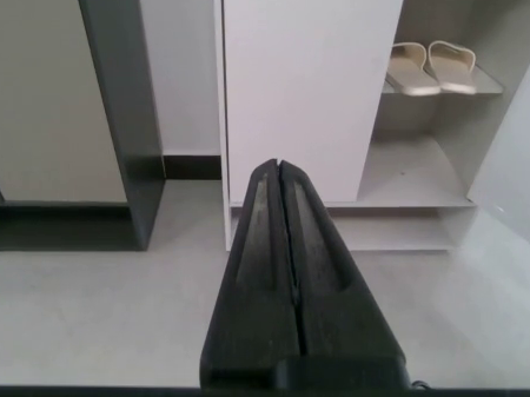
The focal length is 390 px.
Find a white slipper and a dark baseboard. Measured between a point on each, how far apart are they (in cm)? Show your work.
White slipper: pixel (451, 63), depth ~ 71.7 cm
Dark baseboard: pixel (194, 167), depth ~ 102.1 cm
Difference in the image plane ~ 53.8 cm
Depth difference = 102.1 - 71.7 = 30.4 cm
Total distance = sqrt(difference in the image plane**2 + depth difference**2) = sqrt(53.8**2 + 30.4**2) = 61.8 cm
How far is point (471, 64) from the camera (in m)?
0.706
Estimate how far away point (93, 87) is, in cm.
60.0
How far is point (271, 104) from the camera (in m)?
0.620
